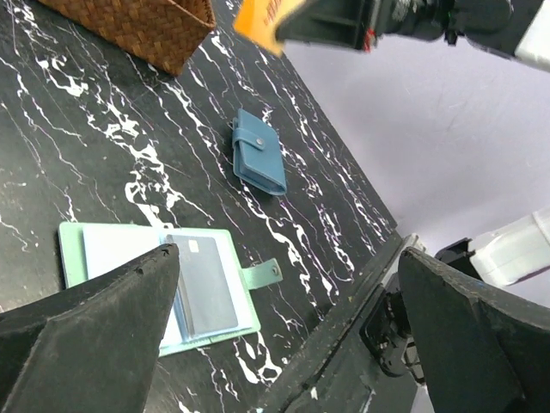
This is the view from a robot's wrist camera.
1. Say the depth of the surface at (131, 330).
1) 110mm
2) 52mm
1
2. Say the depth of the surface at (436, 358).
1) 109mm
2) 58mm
1
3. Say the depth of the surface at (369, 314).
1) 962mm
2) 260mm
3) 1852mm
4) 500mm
4
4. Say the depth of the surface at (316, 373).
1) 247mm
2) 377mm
2
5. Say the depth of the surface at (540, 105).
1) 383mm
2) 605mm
2
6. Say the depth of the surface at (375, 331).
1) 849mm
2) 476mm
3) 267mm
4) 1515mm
2
